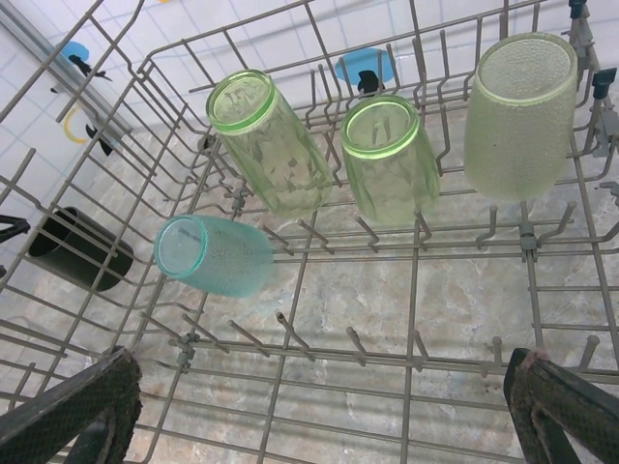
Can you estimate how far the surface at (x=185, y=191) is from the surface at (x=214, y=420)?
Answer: 34.7 centimetres
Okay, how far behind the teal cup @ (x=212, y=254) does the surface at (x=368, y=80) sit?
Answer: 23.5 centimetres
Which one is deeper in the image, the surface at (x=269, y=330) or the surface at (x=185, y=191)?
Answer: the surface at (x=185, y=191)
